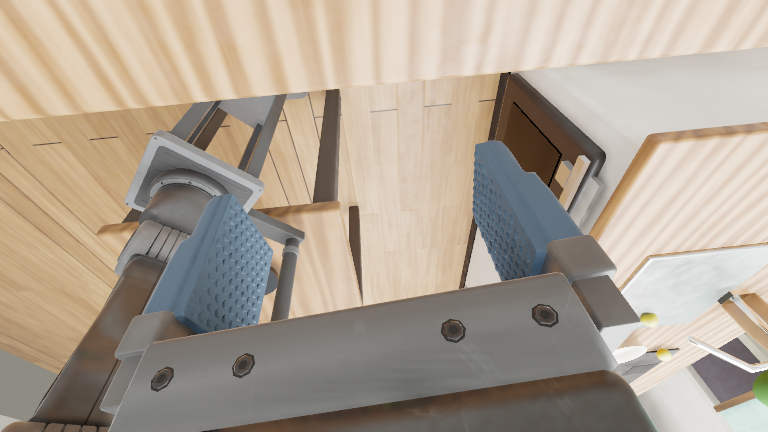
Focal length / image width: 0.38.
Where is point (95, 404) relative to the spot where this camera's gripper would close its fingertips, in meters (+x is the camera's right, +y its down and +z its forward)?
(-0.223, 0.157, 0.117)

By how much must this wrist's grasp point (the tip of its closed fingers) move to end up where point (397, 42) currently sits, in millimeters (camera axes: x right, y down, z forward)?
(28, -237, 299)

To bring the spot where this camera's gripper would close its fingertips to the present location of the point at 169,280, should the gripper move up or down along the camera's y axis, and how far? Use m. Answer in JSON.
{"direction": "down", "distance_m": 0.025}

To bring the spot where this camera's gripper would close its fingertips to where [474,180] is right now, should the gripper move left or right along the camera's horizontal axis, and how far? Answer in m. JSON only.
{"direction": "right", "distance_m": 0.046}

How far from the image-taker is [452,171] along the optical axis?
5.677 feet

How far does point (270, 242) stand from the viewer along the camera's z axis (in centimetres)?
81.4

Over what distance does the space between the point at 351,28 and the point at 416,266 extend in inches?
80.07

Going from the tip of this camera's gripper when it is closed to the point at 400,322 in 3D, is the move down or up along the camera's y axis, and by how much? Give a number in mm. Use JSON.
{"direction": "down", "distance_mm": 27}

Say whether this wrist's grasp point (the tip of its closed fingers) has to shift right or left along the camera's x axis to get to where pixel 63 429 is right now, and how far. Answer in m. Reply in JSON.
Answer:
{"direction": "left", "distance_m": 0.216}

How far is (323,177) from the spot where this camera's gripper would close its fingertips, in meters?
0.778

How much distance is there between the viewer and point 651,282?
0.944 meters

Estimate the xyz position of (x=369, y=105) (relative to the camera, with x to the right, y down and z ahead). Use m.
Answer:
(-0.067, -0.511, 1.424)

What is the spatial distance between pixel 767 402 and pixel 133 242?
181.8 centimetres

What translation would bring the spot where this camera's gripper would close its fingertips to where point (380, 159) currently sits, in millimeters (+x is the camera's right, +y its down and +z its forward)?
(-9, -295, 1503)

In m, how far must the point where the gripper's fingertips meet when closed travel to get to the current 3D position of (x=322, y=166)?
0.825

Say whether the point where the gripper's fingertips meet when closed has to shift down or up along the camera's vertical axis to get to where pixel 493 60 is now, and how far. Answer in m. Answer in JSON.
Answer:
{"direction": "up", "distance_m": 0.226}

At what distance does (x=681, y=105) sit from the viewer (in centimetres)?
81.1

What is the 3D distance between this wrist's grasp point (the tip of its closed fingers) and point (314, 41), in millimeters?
382

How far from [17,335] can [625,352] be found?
4223 mm

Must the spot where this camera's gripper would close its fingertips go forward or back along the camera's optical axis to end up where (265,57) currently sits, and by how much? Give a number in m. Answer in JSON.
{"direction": "forward", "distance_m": 0.298}
